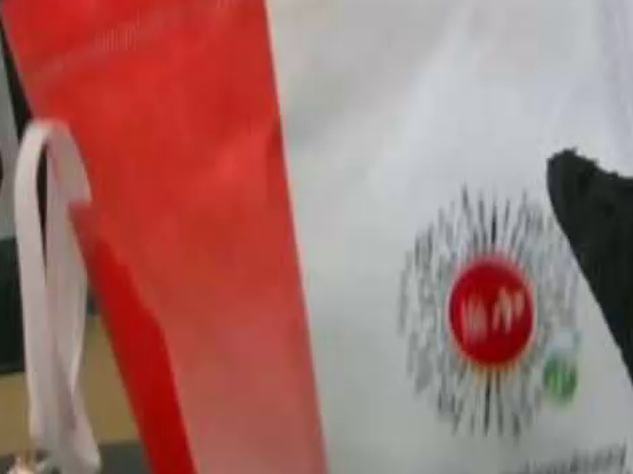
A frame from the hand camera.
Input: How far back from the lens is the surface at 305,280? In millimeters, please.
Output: Roughly 166 mm
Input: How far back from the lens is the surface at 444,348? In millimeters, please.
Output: Roughly 171 mm
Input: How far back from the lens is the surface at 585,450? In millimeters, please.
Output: Roughly 177 mm
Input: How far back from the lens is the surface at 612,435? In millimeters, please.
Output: Roughly 177 mm
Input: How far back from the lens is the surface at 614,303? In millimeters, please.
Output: Roughly 114 mm
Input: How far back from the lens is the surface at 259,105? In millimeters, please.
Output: Roughly 160 mm
